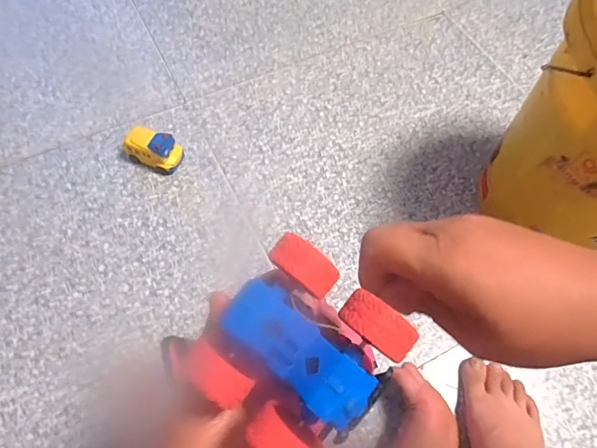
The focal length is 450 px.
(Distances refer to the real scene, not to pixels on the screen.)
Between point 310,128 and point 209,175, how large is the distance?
0.209 metres

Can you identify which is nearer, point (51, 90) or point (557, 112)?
point (557, 112)

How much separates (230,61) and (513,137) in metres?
0.564

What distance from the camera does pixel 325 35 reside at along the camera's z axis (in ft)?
3.158

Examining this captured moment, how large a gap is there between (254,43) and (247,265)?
1.657 feet

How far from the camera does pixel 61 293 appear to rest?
2.186 feet

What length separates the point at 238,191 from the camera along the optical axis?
76.2 centimetres

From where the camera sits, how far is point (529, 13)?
3.342 ft

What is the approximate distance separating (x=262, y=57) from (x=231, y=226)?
394 millimetres

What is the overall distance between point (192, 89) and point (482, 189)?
0.570 metres

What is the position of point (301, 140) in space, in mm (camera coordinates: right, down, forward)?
(5, -153, 818)

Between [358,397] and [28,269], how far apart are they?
0.652 metres

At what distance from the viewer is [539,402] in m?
0.615

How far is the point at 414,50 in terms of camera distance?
0.947 metres

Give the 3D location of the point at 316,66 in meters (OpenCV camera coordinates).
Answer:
(0.037, -0.322, 0.913)

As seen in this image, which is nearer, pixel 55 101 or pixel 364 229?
pixel 364 229

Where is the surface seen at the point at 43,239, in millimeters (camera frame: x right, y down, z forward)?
(-404, 25, 706)

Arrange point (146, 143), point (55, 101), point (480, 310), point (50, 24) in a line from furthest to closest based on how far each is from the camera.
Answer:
point (50, 24) → point (55, 101) → point (146, 143) → point (480, 310)

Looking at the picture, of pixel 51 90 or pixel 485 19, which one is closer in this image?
pixel 51 90

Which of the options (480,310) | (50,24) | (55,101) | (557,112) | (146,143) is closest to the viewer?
(480,310)

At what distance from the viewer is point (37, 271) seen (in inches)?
26.82

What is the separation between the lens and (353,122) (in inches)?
33.30

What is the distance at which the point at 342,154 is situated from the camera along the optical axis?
0.808 m
